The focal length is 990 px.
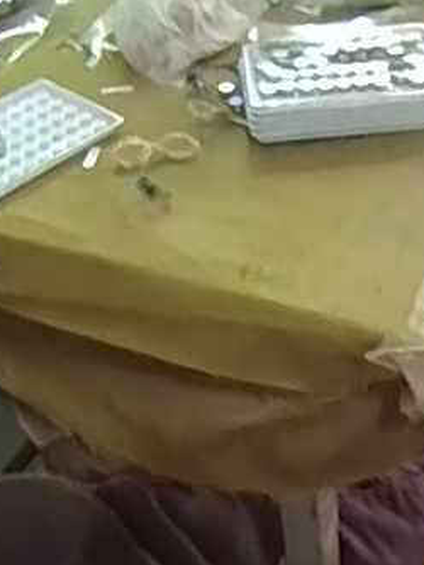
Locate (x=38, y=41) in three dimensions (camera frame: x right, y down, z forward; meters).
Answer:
(-0.144, -0.200, 0.815)

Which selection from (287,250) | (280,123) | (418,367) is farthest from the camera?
(280,123)

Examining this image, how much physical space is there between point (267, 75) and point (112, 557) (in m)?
0.473

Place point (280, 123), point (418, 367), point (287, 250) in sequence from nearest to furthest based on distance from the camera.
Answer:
1. point (418, 367)
2. point (287, 250)
3. point (280, 123)

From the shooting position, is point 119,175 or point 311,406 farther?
point 119,175

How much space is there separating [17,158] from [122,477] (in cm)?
39.8

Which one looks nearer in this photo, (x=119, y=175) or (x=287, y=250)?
(x=287, y=250)

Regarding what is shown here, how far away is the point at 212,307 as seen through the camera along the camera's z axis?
520mm

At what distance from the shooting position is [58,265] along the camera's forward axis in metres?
0.574

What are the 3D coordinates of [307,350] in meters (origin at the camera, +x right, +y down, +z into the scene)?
(0.050, 0.035, 0.515)

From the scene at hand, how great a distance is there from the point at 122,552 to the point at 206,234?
1.407ft

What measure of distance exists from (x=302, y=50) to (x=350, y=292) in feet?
0.757

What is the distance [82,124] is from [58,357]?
168 millimetres

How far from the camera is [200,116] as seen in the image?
67.3 centimetres

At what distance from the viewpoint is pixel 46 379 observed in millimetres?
738

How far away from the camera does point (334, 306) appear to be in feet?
1.701

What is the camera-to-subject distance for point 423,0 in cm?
76.8

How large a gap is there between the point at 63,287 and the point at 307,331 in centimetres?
15.6

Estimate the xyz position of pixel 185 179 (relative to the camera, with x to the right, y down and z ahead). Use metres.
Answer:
(-0.017, -0.066, 0.628)

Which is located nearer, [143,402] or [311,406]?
[311,406]

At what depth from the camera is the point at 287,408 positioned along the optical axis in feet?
1.897

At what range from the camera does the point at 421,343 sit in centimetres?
49.3

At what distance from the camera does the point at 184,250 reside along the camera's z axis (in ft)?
1.870
